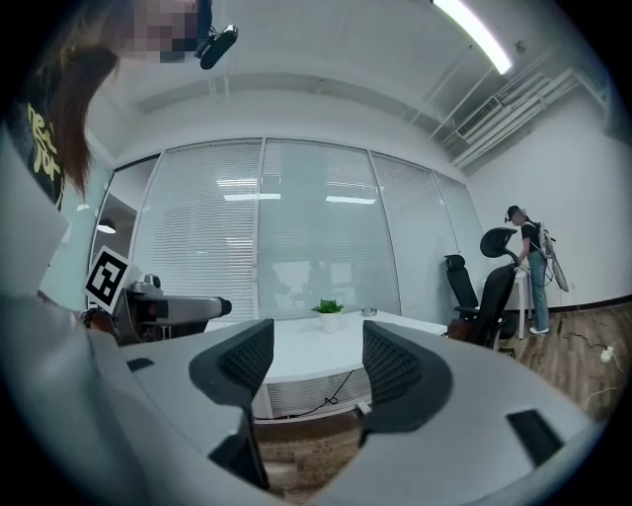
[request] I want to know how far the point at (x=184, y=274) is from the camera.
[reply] 81.6 cm.
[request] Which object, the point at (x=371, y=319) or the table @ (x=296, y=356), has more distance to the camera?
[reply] The point at (x=371, y=319).
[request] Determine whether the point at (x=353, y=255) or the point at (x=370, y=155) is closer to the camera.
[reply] The point at (x=353, y=255).
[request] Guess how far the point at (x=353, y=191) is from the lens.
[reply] 124.6 cm.
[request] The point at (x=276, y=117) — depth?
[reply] 129.6 cm.
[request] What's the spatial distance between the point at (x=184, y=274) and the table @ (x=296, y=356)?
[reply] 95.3 cm.
